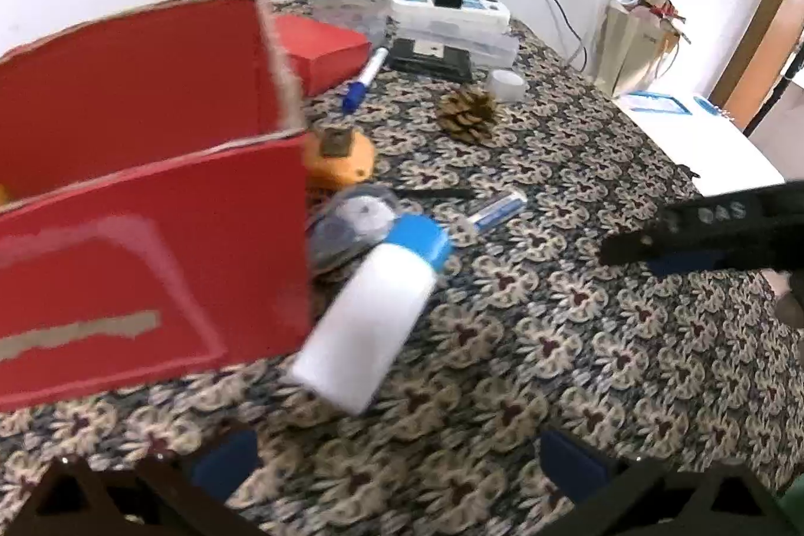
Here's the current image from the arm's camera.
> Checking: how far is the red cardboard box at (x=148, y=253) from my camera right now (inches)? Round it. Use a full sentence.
Along the camera's viewing axis, the red cardboard box at (x=148, y=253) is 5 inches out.
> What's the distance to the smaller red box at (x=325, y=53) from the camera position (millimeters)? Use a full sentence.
The smaller red box at (x=325, y=53) appears at a camera distance of 329 millimeters.
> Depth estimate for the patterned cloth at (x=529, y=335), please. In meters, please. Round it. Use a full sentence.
The range from the camera to the patterned cloth at (x=529, y=335) is 0.25 meters.
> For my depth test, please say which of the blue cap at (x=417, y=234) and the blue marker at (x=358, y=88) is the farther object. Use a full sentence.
Of the blue cap at (x=417, y=234) and the blue marker at (x=358, y=88), the one sitting further away is the blue marker.
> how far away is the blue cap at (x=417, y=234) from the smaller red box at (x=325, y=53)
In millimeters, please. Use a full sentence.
The actual distance between the smaller red box at (x=325, y=53) and the blue cap at (x=417, y=234) is close to 216 millimeters.
